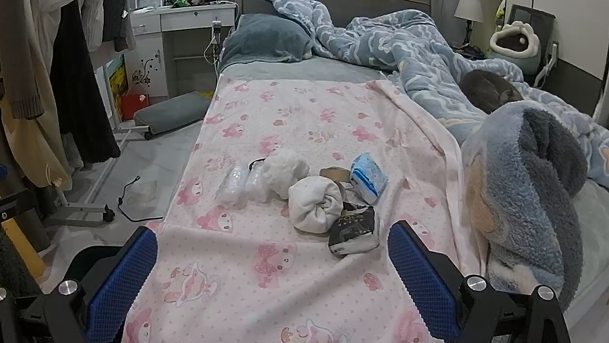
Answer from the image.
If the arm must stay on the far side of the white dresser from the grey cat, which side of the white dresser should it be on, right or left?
Left.
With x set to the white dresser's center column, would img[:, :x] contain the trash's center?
No.
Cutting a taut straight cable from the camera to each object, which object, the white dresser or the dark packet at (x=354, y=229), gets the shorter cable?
The dark packet.
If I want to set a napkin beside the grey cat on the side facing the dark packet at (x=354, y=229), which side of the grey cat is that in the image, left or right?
Left.
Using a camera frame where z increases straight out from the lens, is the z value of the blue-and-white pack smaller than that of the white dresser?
Yes.
